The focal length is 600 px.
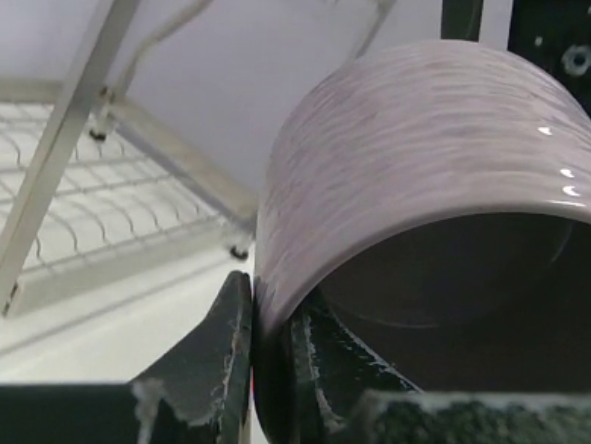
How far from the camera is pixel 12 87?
66.6 cm

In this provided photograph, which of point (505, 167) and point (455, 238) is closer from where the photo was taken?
point (505, 167)

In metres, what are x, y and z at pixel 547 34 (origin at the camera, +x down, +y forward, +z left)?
(-0.099, 0.314, -0.133)

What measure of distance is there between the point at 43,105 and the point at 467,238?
0.687 meters

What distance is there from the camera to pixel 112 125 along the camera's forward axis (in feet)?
2.645

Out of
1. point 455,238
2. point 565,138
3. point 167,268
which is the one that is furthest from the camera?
point 167,268

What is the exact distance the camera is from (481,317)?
0.175m

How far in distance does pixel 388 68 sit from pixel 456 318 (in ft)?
0.253

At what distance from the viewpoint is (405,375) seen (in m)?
0.084

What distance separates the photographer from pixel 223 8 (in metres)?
0.791

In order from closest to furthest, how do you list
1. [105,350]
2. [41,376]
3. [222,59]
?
[41,376], [105,350], [222,59]

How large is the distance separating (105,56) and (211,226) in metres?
0.366

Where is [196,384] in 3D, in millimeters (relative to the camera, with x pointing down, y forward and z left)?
(22, 80, 13)

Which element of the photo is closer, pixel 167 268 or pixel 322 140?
pixel 322 140

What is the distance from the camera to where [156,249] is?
546 millimetres

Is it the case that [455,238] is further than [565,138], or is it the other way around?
[455,238]

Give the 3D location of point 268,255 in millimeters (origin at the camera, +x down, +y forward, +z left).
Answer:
(7, 126, 6)

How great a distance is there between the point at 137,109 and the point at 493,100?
2.358 feet

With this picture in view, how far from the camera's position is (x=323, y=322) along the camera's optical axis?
0.109m

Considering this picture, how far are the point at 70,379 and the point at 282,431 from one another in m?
0.374

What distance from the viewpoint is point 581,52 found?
30.7 centimetres

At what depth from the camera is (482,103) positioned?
4.85 inches

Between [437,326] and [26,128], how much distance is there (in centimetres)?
64.2
